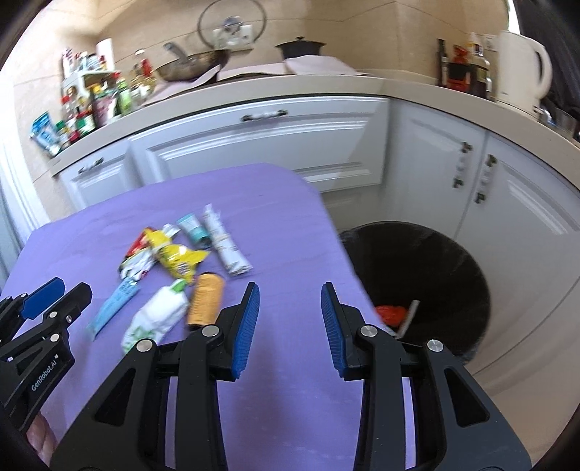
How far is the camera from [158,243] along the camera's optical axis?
0.688ft

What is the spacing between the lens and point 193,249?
0.238m

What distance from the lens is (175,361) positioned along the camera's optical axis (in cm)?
6.3

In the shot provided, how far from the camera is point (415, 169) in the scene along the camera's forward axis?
583 millimetres

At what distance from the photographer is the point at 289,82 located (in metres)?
0.508

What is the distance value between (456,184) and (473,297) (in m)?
0.291

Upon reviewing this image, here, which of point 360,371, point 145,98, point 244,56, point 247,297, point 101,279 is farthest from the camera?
point 244,56

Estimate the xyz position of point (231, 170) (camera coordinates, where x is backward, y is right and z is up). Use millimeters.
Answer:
(-403, -112, 121)

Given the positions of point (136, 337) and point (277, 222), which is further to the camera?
point (277, 222)

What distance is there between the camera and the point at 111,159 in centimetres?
50.3

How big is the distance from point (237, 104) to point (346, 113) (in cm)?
30.6

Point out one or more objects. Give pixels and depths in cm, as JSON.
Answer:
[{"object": "orange scrap", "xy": [390, 313], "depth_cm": 40.3}, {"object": "black-lined bin", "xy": [460, 261], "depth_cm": 29.6}]

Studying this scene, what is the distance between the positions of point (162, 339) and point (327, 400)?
0.136 m

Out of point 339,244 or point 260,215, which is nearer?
point 339,244

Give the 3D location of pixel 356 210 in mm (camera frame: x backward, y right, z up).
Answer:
(-860, 260, 91)

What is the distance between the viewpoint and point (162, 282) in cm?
20.1

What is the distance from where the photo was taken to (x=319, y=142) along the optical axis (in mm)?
607

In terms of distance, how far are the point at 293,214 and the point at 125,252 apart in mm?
234
